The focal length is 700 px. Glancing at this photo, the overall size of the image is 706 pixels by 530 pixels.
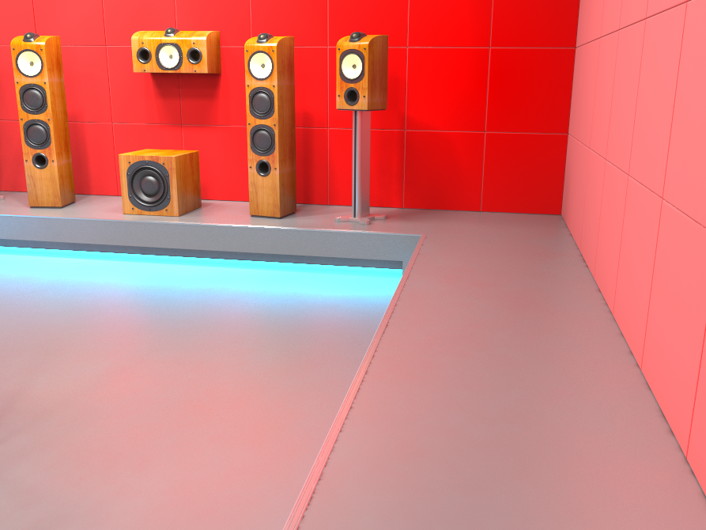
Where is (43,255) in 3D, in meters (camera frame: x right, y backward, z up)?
(-1.89, -4.31, 0.06)

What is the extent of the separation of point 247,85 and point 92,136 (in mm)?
1446

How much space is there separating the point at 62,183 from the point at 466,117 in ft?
8.41

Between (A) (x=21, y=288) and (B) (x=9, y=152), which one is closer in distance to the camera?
(A) (x=21, y=288)

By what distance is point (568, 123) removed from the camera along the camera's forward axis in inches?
167

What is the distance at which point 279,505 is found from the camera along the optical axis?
5.87ft

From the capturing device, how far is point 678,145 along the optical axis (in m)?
1.75

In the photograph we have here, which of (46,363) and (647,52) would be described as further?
(46,363)

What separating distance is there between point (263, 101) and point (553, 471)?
303cm

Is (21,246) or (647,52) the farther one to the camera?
(21,246)

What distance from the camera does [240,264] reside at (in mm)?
4124

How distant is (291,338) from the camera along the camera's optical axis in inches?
116

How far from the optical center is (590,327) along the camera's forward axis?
2.36 m

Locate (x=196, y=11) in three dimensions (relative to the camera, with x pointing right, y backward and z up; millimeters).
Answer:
(-997, -4503, 1615)

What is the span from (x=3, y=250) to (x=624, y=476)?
4.07 metres

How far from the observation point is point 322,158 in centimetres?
458

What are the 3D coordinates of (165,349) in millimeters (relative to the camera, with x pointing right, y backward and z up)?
(-751, -2821, -338)

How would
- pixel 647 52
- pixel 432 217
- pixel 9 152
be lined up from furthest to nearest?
pixel 9 152 > pixel 432 217 > pixel 647 52

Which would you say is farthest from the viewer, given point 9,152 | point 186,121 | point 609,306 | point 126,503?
point 9,152

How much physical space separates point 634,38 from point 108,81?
3.53 metres

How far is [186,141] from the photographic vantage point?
4.73 m

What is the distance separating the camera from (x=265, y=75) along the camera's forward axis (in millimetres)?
3989

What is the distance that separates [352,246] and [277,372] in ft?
4.53
